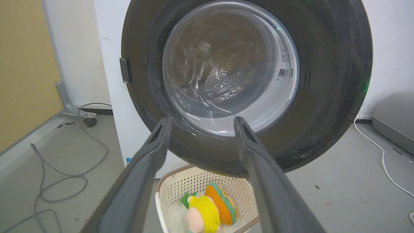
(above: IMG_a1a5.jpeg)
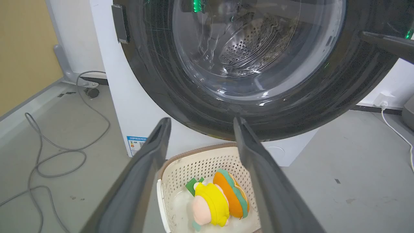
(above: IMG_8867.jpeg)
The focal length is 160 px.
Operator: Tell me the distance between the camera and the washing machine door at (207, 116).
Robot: 0.409 metres
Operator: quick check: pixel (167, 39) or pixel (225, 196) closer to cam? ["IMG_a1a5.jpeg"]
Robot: Pixel (167, 39)
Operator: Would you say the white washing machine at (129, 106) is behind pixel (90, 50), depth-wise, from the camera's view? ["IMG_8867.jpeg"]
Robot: Nope
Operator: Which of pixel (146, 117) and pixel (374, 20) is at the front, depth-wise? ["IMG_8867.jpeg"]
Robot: Pixel (374, 20)
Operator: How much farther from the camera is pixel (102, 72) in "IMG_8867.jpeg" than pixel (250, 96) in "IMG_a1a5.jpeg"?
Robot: 0.414 metres
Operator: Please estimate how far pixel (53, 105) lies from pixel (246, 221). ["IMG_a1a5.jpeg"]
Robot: 1.128 metres
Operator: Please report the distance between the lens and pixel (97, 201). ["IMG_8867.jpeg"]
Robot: 0.476 metres
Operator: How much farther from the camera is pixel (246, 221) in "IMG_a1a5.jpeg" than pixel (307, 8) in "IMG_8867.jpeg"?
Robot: 0.184 metres
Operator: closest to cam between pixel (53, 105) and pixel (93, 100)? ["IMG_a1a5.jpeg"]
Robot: Pixel (53, 105)
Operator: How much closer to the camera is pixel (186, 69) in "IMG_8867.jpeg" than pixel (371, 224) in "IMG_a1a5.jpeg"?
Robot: 0.180 metres
